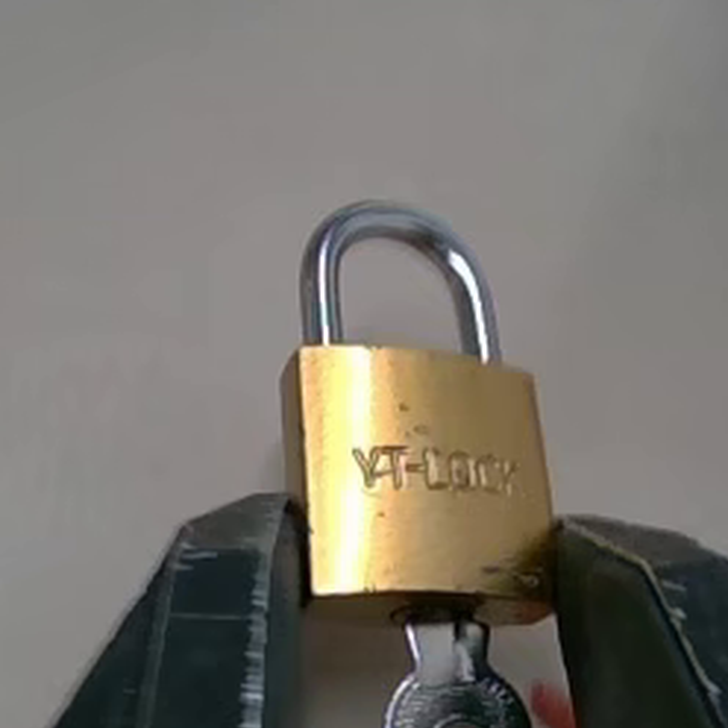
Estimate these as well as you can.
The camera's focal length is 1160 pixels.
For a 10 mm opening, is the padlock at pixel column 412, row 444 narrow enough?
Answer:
no
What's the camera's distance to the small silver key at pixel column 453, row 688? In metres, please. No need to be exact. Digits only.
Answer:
0.10
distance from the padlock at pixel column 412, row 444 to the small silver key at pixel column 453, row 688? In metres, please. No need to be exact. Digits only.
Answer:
0.02
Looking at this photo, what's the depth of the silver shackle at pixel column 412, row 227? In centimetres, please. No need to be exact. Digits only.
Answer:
13
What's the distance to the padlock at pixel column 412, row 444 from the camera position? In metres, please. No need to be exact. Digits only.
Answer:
0.11
